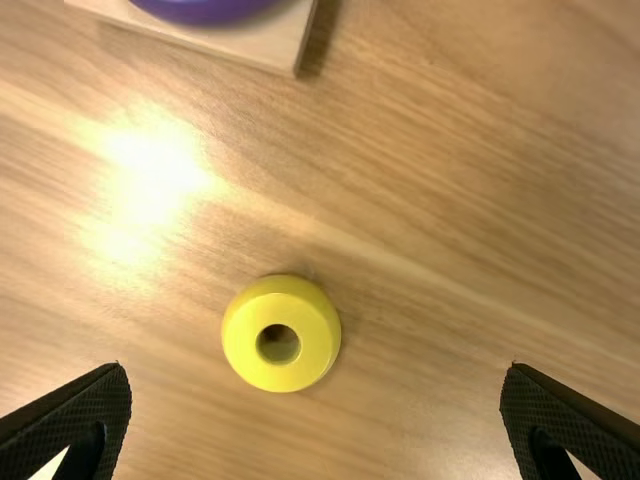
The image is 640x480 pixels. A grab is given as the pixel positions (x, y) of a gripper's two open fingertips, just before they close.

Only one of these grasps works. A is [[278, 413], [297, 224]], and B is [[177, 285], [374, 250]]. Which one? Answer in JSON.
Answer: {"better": "A", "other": "slips"}

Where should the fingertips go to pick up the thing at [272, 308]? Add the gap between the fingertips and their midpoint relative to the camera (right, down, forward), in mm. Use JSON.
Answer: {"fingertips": [[203, 304], [363, 343]], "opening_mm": 71, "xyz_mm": [-13, 36, 169]}

